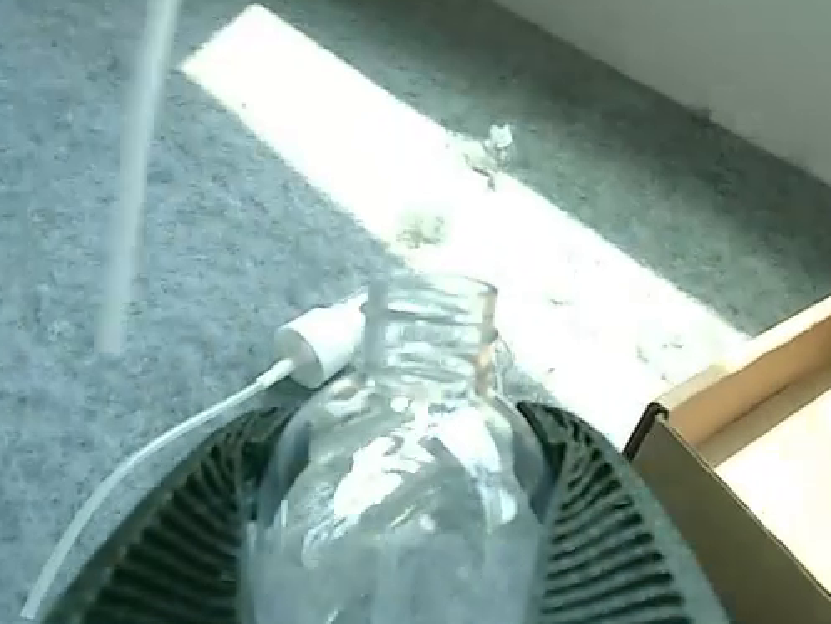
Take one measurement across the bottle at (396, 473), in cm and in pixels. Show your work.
Real size ≈ 3.9 cm
Endpoints: (265, 473), (545, 473)
Size in pixels = 545 − 265 = 280 px
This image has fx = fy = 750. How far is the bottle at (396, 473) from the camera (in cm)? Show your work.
Distance = focal length × real size / size in pixels = 750 × 3.9 / 280 = 10.4 cm
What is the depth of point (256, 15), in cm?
46.6
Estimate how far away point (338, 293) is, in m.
0.29
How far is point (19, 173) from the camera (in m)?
0.31
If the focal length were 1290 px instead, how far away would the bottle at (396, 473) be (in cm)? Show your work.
Distance = focal length × real size / size in pixels = 1290 × 3.9 / 280 = 18.0 cm
